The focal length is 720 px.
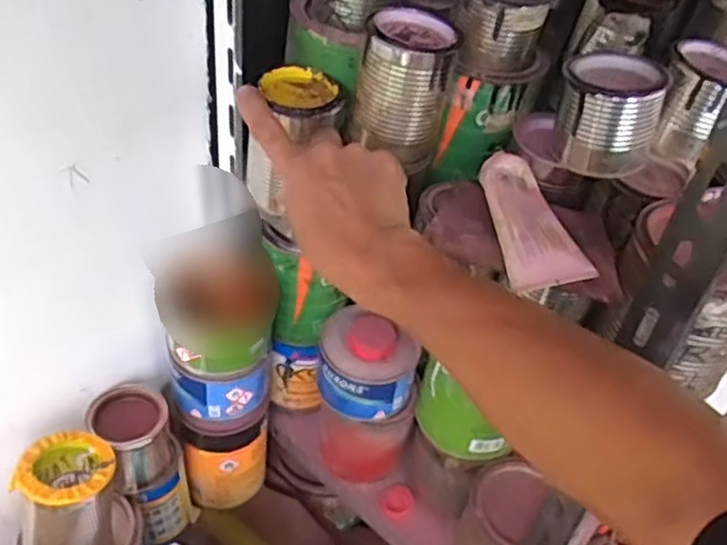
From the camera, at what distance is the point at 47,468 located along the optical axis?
59.0 centimetres

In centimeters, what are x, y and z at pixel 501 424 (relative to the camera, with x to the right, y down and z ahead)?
(7.7, 8.5, 40.2)

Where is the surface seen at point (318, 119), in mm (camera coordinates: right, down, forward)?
(-34, -117, 546)

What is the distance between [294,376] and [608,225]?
392 mm

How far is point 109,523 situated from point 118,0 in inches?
17.42

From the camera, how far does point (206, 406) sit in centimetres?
70.0

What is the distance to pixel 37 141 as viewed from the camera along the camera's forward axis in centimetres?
49.6

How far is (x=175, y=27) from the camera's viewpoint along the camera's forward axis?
21.64 inches

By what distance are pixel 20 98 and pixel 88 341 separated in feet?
0.84

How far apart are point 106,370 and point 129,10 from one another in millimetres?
339

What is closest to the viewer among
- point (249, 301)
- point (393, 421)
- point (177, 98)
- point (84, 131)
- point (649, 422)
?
point (649, 422)

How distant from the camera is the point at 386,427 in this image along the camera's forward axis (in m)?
0.73

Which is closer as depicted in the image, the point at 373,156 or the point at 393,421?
the point at 373,156

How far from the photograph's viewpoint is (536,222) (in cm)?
51.5

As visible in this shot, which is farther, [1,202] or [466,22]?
[466,22]

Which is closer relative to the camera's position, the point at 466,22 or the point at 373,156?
the point at 373,156

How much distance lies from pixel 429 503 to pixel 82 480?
35.9cm

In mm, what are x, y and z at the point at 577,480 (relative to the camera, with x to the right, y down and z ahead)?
(109, 106, 367)

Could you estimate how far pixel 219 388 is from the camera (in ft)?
2.24

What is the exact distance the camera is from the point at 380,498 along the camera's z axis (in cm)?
77.6

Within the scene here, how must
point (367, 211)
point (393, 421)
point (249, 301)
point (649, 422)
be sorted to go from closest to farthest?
1. point (649, 422)
2. point (367, 211)
3. point (249, 301)
4. point (393, 421)

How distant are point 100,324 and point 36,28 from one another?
29.0cm

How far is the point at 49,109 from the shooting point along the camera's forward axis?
0.49 meters
